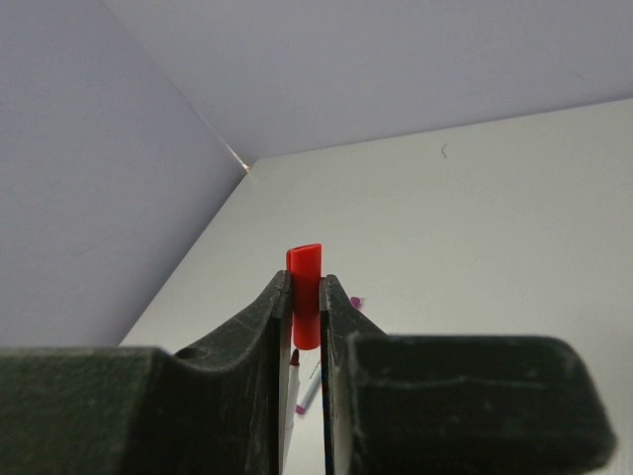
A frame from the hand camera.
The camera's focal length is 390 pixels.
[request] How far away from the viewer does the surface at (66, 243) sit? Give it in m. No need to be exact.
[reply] 0.68
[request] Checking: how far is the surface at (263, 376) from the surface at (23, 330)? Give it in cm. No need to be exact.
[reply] 74
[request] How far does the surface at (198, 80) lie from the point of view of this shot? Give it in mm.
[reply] 780
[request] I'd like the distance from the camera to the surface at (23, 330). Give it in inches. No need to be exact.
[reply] 25
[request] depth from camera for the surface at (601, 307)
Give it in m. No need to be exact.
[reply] 0.33
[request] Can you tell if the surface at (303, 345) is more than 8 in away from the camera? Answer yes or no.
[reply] No.
